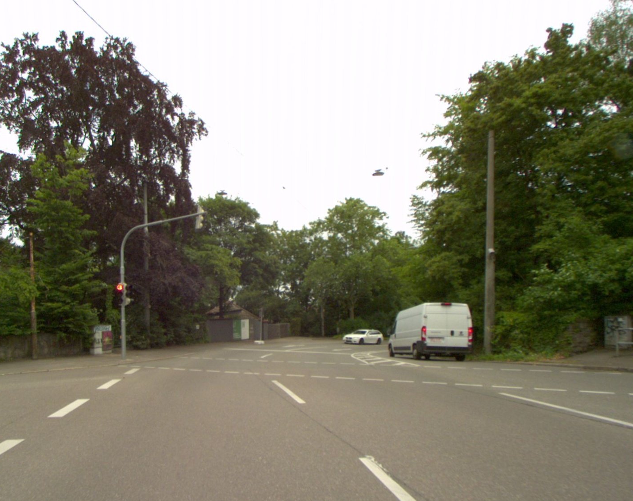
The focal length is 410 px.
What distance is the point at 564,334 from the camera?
16486mm

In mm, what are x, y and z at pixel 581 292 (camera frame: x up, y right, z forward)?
(-1646, 8889, 16307)

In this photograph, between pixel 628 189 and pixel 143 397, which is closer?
pixel 143 397

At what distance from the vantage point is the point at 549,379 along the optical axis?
478 inches

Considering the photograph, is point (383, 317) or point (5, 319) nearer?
point (5, 319)

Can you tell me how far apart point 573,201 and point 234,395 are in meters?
19.4

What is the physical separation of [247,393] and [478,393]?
5.06 metres

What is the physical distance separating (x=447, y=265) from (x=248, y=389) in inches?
557

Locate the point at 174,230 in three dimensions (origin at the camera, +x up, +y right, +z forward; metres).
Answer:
(1.44, -9.88, 27.16)

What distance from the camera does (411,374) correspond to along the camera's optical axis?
1284 centimetres

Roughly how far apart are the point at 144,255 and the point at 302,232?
33913 mm

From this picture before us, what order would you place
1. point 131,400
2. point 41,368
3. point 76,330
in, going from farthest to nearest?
point 76,330 → point 41,368 → point 131,400

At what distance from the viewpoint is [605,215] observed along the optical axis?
21.2m

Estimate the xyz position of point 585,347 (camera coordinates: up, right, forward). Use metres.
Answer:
(-3.57, 9.17, 16.19)

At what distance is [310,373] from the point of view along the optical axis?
1280cm

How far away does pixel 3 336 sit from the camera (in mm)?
12857

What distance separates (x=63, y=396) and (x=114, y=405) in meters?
1.84

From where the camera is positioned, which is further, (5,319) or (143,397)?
(5,319)

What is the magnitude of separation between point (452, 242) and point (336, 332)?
3840cm

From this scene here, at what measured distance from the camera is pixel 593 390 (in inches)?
403

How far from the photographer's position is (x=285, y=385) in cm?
1035

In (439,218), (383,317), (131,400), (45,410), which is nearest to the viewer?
(45,410)

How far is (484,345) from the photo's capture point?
2098cm
